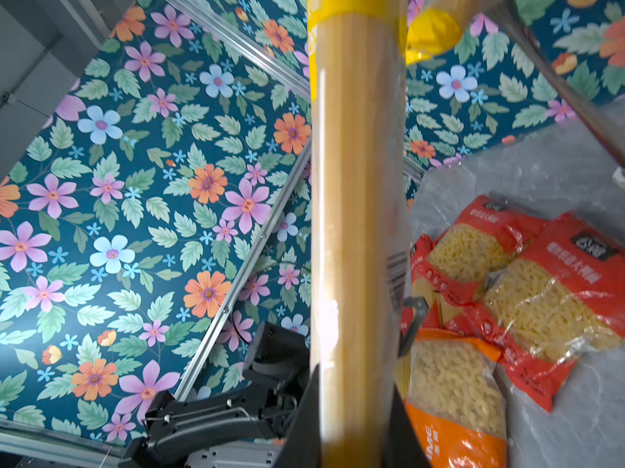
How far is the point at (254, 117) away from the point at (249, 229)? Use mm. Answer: 314 mm
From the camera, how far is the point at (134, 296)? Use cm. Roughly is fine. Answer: 74 cm
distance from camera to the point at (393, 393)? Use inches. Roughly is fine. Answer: 3 in
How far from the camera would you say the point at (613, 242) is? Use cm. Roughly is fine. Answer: 28 cm
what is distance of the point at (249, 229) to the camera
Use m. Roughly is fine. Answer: 0.80 m
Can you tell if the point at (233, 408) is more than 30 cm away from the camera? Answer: yes
